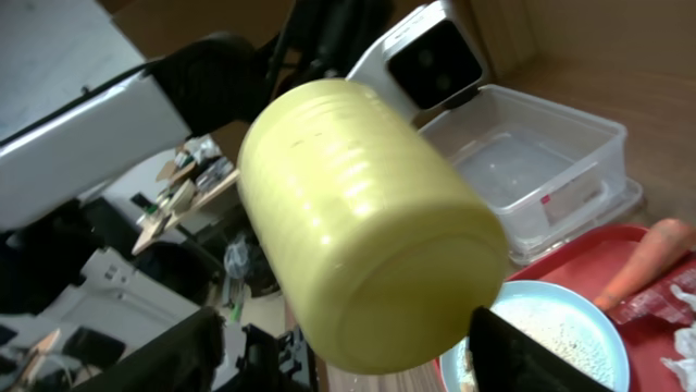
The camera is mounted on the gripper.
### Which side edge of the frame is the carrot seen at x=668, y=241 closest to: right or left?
right

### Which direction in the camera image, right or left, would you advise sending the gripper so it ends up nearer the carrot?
right

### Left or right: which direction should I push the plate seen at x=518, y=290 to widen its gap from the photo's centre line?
right

